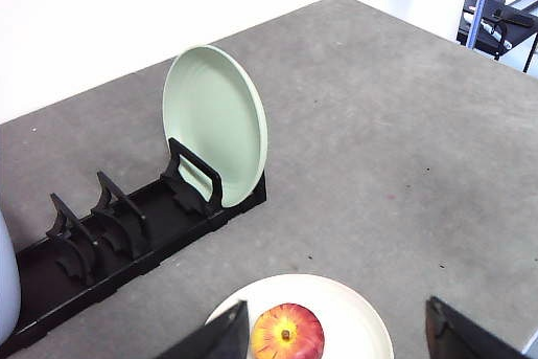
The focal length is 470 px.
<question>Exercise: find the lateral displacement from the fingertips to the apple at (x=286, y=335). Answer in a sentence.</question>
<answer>The side offset from the fingertips to the apple at (x=286, y=335) works out to 0.052m to the left.</answer>
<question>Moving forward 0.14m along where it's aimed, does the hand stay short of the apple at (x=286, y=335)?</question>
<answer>Yes</answer>
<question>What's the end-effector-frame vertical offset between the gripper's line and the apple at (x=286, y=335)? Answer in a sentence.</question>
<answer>For the arm to point straight at the apple at (x=286, y=335), its up/down shift in the gripper's own frame is 0.207m down.</answer>
